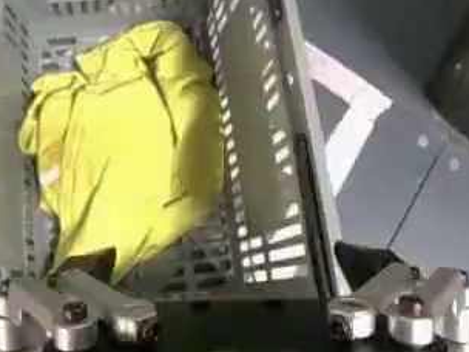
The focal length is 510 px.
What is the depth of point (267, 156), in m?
0.471
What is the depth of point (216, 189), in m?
0.574
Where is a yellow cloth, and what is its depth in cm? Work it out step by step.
Pixel: (164, 155)
Endpoints: (98, 46), (157, 251)
Span in the image = √((157 - 98)² + (251 - 46)²) = 213 px
True span ≈ 24.4 cm
Depth = focal length · true span / span in the image = 510 · 24.4 / 213 = 58.4 cm
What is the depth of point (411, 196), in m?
0.662
